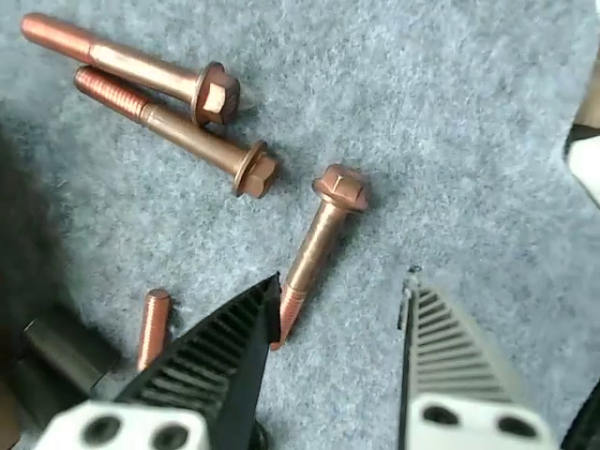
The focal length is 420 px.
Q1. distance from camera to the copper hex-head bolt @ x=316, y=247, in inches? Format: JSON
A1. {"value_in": 5.8}

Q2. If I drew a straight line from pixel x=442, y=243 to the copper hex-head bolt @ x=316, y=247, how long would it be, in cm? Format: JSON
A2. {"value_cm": 4.5}

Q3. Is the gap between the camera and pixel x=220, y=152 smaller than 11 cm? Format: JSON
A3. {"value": false}

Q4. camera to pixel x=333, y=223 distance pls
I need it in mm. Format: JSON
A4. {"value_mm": 143}

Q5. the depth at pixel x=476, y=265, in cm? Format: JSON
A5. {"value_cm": 15.2}

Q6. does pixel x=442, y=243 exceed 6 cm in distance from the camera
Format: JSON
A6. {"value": true}

